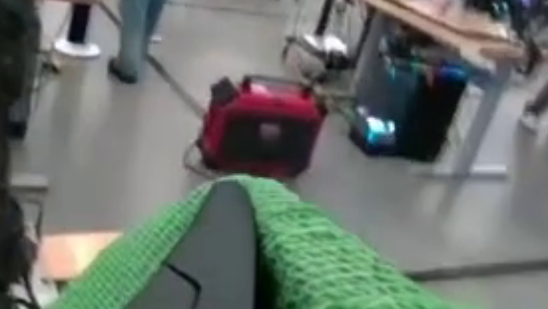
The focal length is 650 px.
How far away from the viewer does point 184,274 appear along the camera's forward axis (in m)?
0.072

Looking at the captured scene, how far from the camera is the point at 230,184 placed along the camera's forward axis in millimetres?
103

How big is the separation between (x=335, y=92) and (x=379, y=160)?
0.547 m

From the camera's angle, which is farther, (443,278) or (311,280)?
(443,278)

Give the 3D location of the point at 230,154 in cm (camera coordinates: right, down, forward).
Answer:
(-20.5, -0.3, 290.3)

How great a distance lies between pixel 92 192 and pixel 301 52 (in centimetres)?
230.8

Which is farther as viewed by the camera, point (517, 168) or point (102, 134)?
point (517, 168)

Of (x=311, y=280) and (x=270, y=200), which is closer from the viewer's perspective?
(x=311, y=280)

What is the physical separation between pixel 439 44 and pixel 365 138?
670 millimetres

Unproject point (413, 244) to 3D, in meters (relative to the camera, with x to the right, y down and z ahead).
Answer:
(0.597, 0.387, 2.966)

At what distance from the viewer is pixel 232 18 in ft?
17.000

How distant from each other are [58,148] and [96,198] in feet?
1.383

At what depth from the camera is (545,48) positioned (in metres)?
3.853

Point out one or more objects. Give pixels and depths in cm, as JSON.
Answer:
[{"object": "green cloth", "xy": [325, 294], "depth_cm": 7.0}]

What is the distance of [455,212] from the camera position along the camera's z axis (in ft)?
11.032

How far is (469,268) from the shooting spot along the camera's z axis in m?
2.897

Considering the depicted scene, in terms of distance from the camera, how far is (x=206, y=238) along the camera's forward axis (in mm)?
82

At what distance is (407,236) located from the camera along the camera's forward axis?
302.4 cm
